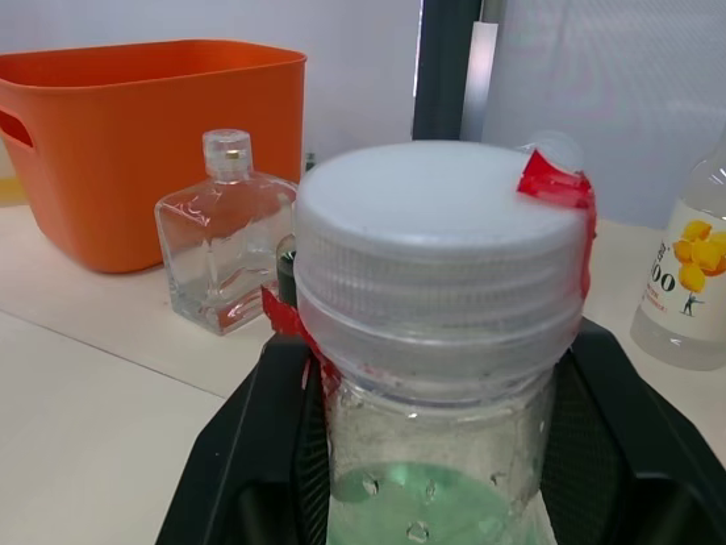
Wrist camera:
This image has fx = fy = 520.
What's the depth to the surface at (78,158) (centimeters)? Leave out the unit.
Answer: 36.4
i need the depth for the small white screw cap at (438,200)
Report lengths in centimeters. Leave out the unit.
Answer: 6.3
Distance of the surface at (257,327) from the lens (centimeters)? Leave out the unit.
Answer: 36.2
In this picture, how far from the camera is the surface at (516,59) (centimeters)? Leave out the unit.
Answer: 59.4
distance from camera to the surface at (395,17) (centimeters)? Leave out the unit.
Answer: 60.6
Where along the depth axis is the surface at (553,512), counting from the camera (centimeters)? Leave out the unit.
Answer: 7.5
